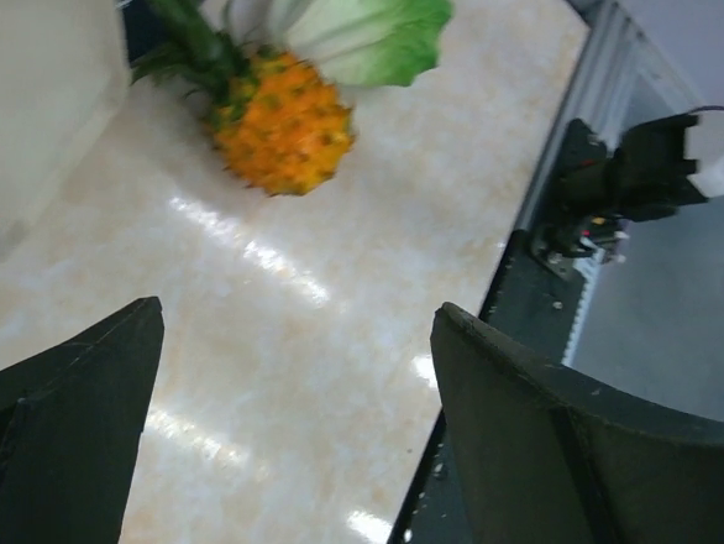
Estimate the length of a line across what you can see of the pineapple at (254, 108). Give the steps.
True size ≈ 15.1 cm
Edges: (158, 47), (337, 161)
Size in the image = √((337 - 158)² + (161 - 47)²) = 212 px
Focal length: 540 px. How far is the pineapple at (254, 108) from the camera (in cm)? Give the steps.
Distance from the camera = focal length · true size / size in the image = 540 · 15.1 / 212 = 38.5 cm
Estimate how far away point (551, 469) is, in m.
0.080
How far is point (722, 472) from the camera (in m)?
0.048
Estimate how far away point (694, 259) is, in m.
0.730
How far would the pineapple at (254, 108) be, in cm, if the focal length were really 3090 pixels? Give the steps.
Distance from the camera = focal length · true size / size in the image = 3090 · 15.1 / 212 = 220.1 cm
